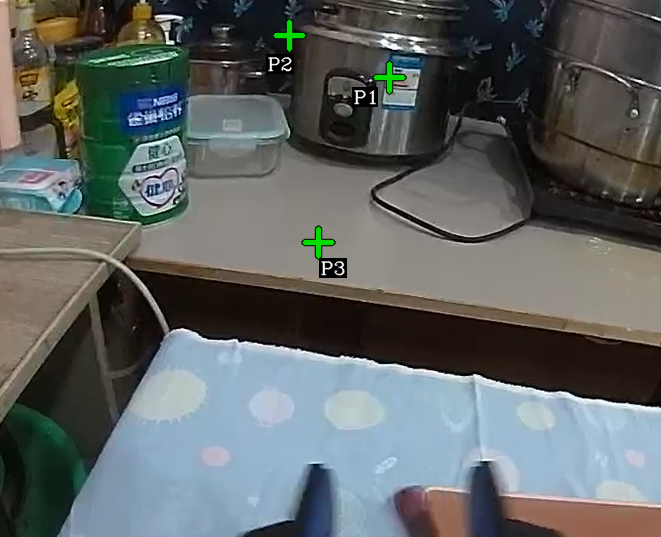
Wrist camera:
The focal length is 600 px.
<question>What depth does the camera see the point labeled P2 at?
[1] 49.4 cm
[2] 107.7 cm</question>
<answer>2</answer>
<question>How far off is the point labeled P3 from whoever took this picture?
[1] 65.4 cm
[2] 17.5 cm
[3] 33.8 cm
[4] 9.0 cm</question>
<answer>1</answer>
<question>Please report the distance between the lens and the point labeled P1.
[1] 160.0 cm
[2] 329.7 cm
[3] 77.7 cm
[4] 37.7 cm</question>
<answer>3</answer>
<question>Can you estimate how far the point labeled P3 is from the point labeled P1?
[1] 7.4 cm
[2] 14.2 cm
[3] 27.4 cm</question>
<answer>3</answer>
